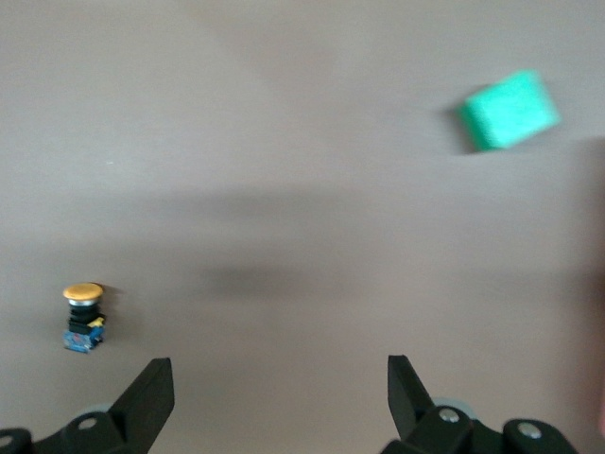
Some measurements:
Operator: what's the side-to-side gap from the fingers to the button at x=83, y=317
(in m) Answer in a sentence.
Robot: Seen from the wrist camera, the button at x=83, y=317 is offset from the fingertips by 0.247 m to the left.
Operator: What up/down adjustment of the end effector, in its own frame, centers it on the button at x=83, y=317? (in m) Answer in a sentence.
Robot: The up/down offset of the button at x=83, y=317 from the tool axis, in gripper coordinates, is 0.075 m down.
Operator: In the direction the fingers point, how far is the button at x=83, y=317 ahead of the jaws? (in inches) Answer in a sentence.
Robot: The forward distance from the fingertips along the gripper's axis to the button at x=83, y=317 is 10.2 in.
